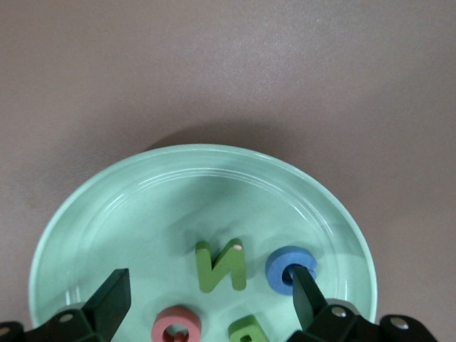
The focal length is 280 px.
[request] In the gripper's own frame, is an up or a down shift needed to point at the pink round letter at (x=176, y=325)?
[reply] Down
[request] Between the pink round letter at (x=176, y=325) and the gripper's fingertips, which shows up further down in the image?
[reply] The pink round letter at (x=176, y=325)
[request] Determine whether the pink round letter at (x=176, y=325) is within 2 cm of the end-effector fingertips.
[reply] No
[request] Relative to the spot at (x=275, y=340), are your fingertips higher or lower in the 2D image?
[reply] Higher
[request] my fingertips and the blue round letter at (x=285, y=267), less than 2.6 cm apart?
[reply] No
